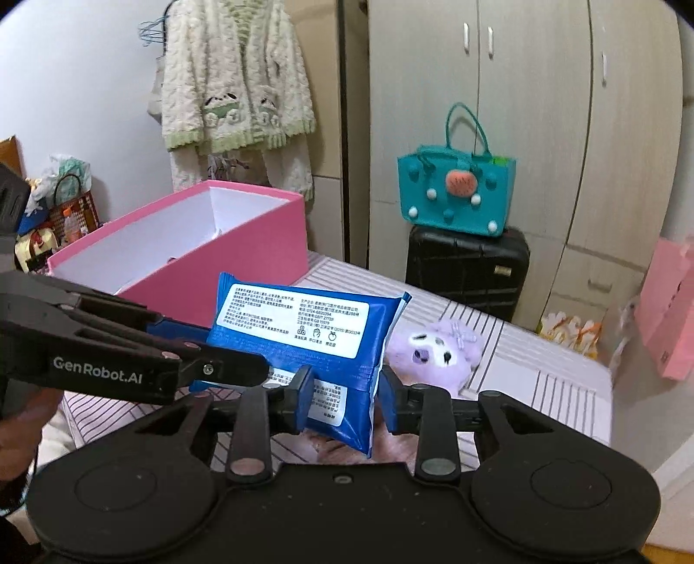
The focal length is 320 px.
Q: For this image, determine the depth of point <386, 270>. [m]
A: Estimated at 1.206 meters.
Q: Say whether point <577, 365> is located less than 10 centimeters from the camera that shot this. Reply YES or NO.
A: NO.
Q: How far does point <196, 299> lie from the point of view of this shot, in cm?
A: Point <196, 299> sits about 27.9 centimeters away.
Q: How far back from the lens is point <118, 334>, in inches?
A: 3.9 inches or so.
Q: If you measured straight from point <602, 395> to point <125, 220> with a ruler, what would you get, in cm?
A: About 60.2 centimeters.
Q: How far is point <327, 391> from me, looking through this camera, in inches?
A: Roughly 6.0 inches from the viewpoint.
